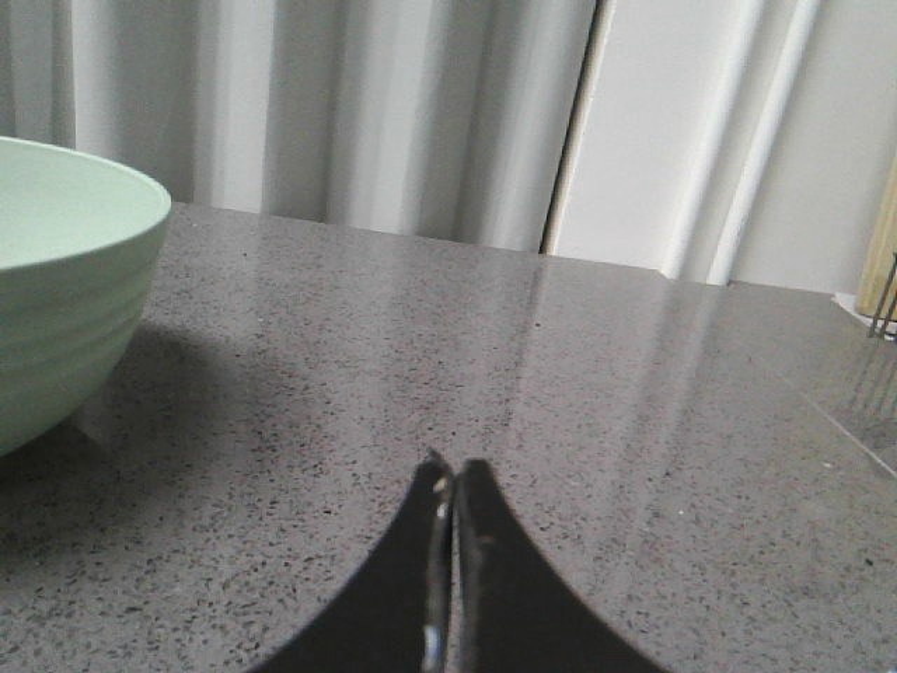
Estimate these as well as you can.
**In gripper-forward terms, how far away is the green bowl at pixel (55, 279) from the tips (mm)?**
88mm

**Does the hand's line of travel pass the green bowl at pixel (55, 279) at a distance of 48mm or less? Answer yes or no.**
no

